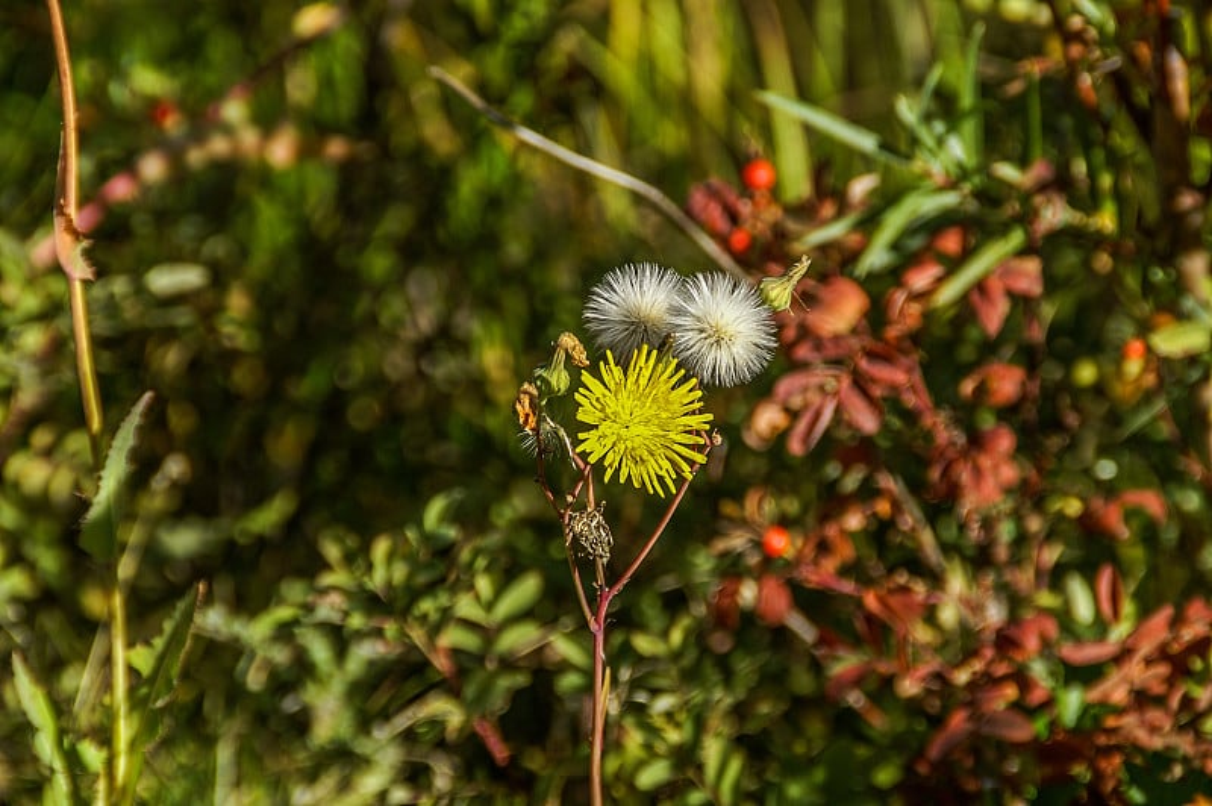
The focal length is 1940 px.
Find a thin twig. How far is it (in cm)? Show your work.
Location: (596, 171)
Edge pixels: (429, 68), (747, 278)
Apparent size = sqrt((747 - 429)^2 + (278 - 68)^2) = 381 px
Real size ≈ 11.1 cm
Depth = focal length * real size / apparent size = 1940 * 11.1 / 381 = 56.5 cm
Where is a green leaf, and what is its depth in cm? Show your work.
Location: (112, 487)
Edge pixels: (93, 555), (144, 393)
Apparent size = sqrt((144 - 93)^2 + (555 - 393)^2) = 170 px
Real size ≈ 4.1 cm
Depth = focal length * real size / apparent size = 1940 * 4.1 / 170 = 46.8 cm
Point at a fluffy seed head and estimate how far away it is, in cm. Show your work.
Location: (721, 329)
Edge pixels: (697, 274), (744, 382)
Apparent size = sqrt((744 - 697)^2 + (382 - 274)^2) = 118 px
Real size ≈ 2.7 cm
Depth = focal length * real size / apparent size = 1940 * 2.7 / 118 = 44.4 cm
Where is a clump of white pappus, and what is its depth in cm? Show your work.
Location: (684, 320)
Edge pixels: (590, 296), (774, 343)
Apparent size = sqrt((774 - 590)^2 + (343 - 296)^2) = 190 px
Real size ≈ 4.4 cm
Depth = focal length * real size / apparent size = 1940 * 4.4 / 190 = 44.9 cm
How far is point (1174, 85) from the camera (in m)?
0.545
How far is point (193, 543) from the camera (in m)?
0.676
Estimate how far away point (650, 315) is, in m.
0.439
